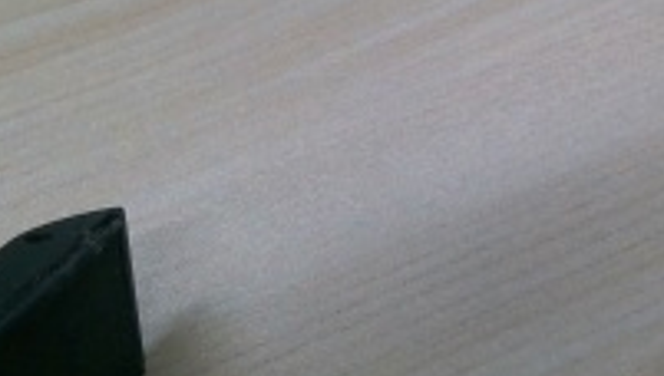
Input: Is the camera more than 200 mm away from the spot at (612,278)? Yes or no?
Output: no
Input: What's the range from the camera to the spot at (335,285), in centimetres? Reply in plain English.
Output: From where the picture was taken, the spot at (335,285) is about 11.0 cm away.
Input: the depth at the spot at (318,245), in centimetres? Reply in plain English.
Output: From the viewpoint of this photo, the spot at (318,245) is 11.3 cm away.
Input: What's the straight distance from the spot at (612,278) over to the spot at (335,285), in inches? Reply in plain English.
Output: A string stretched from the spot at (612,278) to the spot at (335,285) would measure 1.7 in.
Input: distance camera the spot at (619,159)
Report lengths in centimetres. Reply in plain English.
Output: The depth of the spot at (619,159) is 11.2 cm.
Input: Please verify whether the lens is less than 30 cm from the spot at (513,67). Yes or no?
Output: yes
